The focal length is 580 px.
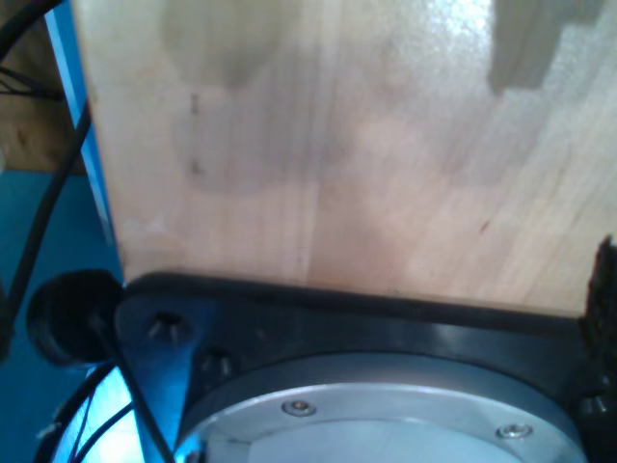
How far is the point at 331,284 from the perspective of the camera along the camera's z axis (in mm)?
135

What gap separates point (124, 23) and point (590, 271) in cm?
10.3

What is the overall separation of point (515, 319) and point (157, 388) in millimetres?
94

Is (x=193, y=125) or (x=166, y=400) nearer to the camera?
(x=193, y=125)

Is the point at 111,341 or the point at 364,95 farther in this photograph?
the point at 111,341

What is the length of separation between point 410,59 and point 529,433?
101mm

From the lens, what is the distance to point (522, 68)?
0.313 ft

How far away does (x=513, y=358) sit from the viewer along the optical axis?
5.53 inches

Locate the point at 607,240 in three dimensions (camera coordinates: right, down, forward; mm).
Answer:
(62, 1, 121)

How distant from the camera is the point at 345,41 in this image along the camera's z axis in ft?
0.309

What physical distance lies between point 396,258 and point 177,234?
48 millimetres

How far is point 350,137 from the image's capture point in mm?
107

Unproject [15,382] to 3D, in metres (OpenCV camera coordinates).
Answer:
(-0.530, 0.269, 1.082)

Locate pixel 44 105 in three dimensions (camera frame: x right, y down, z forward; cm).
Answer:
(-51.2, -25.3, 115.9)

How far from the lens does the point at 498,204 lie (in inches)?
4.52

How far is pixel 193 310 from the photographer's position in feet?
0.449

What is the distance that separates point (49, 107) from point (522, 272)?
47.14 inches

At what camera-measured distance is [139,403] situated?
0.144 metres

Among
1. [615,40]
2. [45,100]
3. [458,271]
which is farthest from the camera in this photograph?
[45,100]

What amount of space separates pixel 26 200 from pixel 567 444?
130.3 centimetres

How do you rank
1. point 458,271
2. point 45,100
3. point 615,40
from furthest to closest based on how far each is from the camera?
point 45,100
point 458,271
point 615,40

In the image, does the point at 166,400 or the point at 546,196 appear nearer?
the point at 546,196

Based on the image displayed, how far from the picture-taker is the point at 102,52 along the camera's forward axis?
0.099 m
